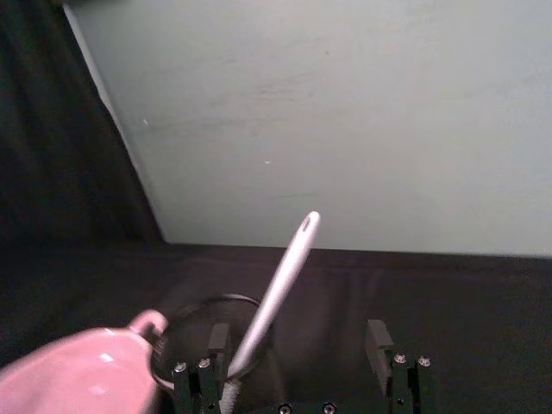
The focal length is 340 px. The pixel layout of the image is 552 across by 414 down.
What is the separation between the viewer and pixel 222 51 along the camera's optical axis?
72.5 cm

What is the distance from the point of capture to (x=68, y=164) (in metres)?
0.872

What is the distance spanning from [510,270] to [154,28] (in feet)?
2.651

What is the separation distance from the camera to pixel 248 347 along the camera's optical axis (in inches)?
9.44

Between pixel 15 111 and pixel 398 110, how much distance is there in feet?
2.789

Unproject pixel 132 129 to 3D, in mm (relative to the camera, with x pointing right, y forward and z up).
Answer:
(-389, 919, 211)

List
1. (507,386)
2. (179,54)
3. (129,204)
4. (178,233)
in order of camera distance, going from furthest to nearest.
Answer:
(178,233) → (129,204) → (179,54) → (507,386)

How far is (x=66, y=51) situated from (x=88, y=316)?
68.1 cm

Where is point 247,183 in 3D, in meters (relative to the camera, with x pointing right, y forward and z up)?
(-0.072, 0.861, 0.061)

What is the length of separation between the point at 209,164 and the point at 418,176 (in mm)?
502

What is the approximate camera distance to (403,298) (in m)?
0.375

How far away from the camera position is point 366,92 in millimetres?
660

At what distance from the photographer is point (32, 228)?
85.0 cm

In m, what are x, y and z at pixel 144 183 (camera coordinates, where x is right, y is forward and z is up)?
(-0.384, 0.994, 0.071)

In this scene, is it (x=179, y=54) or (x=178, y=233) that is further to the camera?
(x=178, y=233)

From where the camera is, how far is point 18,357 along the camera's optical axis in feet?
1.388

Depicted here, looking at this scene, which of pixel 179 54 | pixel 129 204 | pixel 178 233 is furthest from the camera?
pixel 178 233

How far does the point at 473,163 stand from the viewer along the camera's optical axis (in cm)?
65.0

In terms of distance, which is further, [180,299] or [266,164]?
[266,164]

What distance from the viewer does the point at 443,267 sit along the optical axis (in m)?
0.400

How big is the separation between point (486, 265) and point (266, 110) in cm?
53.0

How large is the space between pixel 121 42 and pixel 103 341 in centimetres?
73.1

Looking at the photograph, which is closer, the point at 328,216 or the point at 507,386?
the point at 507,386
